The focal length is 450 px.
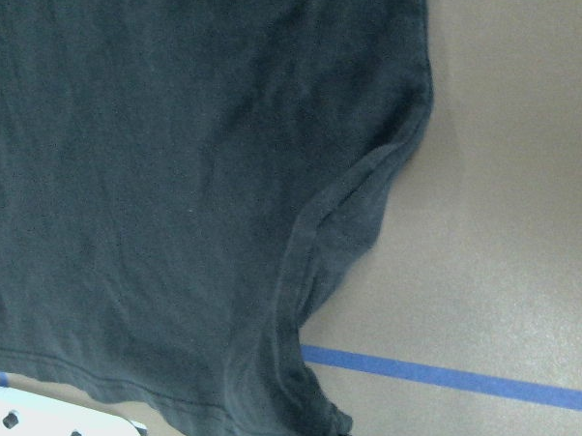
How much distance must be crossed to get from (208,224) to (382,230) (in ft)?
0.270

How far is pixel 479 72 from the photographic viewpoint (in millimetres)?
157

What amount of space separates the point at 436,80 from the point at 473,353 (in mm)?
116

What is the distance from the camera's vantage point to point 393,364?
209mm

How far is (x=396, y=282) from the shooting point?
7.66 inches

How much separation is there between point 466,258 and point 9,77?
234 millimetres

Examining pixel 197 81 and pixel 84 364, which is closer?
pixel 197 81

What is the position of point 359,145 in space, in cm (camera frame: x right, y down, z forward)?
(2.7, -2.9, 17.7)

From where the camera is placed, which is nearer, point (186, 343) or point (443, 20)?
point (443, 20)

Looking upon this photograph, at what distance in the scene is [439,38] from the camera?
15.7cm

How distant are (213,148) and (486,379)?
0.518ft

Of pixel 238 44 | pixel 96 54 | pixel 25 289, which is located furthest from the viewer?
pixel 25 289

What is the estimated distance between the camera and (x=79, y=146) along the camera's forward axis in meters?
0.224

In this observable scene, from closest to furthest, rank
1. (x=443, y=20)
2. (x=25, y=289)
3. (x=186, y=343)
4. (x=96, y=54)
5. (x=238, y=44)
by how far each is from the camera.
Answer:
(x=443, y=20) → (x=238, y=44) → (x=96, y=54) → (x=186, y=343) → (x=25, y=289)

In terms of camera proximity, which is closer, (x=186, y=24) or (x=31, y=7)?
(x=186, y=24)

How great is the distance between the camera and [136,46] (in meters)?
0.196

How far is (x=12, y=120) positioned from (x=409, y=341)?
229mm

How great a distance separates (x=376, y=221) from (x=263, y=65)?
7.9 cm

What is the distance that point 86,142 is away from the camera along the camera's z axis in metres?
0.222

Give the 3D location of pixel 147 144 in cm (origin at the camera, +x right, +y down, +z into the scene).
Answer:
(-6.8, -3.5, 21.1)

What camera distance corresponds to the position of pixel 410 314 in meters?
0.198

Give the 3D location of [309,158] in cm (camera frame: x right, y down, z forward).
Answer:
(0.8, -2.5, 18.7)

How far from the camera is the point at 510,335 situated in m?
0.185
